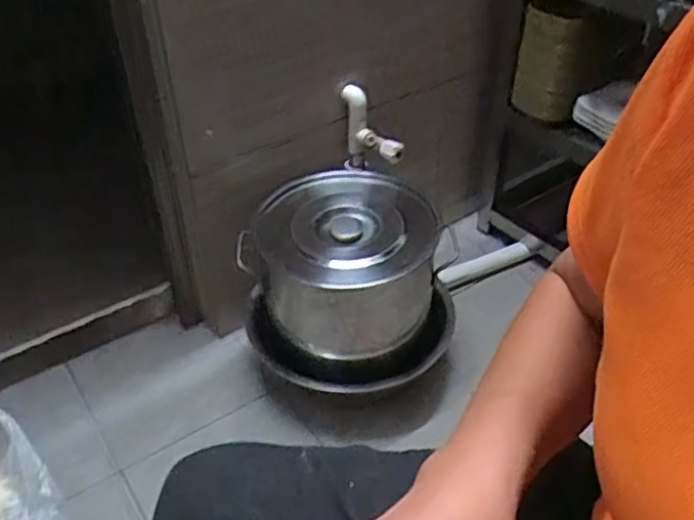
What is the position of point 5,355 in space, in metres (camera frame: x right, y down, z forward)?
(-0.712, 0.200, 1.402)

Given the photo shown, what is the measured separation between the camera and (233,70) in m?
1.03

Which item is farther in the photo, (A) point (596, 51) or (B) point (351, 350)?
(A) point (596, 51)

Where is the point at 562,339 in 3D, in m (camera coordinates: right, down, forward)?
(0.127, 0.047, 0.396)

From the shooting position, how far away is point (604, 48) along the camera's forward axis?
56.67 inches

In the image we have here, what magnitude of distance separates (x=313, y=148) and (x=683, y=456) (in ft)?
3.66

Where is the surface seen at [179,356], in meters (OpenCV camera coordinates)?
(-0.347, 0.201, 1.394)

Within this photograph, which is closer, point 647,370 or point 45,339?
point 647,370

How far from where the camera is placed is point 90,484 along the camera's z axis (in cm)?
110.7

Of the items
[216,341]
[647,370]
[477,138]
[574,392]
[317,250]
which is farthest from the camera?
[477,138]

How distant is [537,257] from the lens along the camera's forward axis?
160.7 cm

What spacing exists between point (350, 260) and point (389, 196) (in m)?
0.20

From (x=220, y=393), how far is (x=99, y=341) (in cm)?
33.5

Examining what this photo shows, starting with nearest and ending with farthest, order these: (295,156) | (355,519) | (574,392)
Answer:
(574,392) → (355,519) → (295,156)

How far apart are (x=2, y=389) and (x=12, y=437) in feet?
3.15

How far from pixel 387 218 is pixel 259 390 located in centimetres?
40.5

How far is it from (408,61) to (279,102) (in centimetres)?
31.7

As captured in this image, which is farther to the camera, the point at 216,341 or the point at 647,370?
the point at 216,341

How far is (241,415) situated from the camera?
1.24 metres

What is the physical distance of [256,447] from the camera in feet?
1.77

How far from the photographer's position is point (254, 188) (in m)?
1.24

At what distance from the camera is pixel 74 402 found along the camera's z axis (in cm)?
126.8

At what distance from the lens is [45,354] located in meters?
1.39
